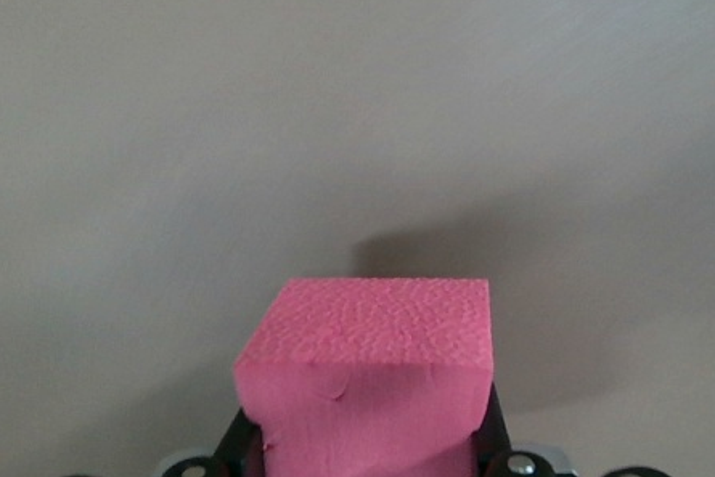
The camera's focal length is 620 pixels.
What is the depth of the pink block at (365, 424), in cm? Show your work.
Actual size ≈ 4.7 cm
Endpoints: (261, 424), (478, 424)
Size in pixels = 478 - 261 = 217 px
Depth = focal length × actual size / size in pixels = 620 × 4.7 / 217 = 13.4 cm
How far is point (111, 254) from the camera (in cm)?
22.0
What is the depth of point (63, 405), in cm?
22.9
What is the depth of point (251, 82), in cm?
20.8
